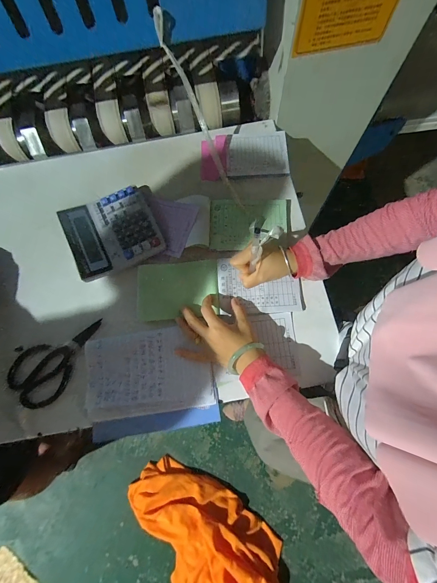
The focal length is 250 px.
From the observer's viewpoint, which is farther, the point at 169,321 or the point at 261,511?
the point at 261,511

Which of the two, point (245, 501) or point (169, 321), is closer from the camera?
point (169, 321)

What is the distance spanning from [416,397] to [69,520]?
146.4 centimetres

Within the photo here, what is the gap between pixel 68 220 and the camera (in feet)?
1.56

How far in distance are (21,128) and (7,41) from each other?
167mm

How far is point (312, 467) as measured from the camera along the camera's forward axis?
303 millimetres

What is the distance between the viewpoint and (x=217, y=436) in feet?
3.81

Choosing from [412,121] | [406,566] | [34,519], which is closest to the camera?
[406,566]

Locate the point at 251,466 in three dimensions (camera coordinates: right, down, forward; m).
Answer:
(0.146, 0.774, 1.115)

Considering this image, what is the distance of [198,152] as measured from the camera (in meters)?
0.54

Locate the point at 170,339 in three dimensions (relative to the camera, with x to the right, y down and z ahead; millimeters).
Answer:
(-82, 82, 433)

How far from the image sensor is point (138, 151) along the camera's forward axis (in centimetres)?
55.4

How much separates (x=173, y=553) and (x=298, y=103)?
158.5 centimetres

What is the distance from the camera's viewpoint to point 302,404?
33.9cm

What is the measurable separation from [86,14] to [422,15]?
1.791 ft

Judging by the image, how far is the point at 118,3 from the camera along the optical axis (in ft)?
1.24

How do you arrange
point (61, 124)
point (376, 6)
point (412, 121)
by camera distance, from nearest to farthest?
point (376, 6) → point (61, 124) → point (412, 121)

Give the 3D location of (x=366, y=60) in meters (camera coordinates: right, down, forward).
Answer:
(0.277, -0.432, 0.472)

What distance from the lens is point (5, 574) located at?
1.05 meters

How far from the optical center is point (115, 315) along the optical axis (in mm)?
450

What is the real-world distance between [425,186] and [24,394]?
6.567 feet

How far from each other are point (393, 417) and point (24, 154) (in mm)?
795

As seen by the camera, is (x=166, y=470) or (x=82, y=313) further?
(x=166, y=470)
